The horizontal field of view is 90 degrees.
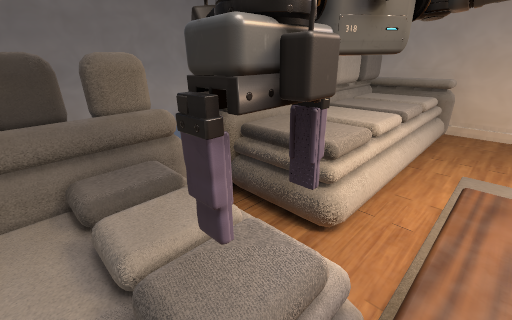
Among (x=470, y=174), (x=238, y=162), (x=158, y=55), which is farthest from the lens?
(x=158, y=55)

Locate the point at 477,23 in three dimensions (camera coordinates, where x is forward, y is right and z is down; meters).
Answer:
(3.388, 2.941, -1.812)

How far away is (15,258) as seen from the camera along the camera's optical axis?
3.009 feet

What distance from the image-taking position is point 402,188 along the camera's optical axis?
7.672ft

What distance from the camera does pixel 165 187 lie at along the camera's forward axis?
1212 mm

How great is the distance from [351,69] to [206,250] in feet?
10.118

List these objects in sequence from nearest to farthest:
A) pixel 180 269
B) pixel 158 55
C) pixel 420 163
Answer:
1. pixel 180 269
2. pixel 420 163
3. pixel 158 55

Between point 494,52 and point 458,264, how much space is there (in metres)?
4.308

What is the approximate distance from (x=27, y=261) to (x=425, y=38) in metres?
4.949

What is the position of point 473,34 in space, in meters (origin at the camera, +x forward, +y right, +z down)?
(3.444, 2.936, -1.694)

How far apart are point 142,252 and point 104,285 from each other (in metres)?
0.187

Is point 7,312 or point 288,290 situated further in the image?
point 7,312

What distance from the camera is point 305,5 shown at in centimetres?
14.0

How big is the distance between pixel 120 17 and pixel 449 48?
15.986ft

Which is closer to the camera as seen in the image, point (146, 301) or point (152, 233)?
point (146, 301)

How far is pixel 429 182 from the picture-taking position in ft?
8.000

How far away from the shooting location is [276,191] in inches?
75.47

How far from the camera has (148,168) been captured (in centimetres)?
132.9

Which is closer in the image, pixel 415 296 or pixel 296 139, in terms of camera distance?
pixel 296 139

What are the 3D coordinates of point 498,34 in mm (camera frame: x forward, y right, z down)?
(3280, 3117, -1613)

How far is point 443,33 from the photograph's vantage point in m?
3.662

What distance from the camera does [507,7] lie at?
3.163m

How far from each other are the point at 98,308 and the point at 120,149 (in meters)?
0.848
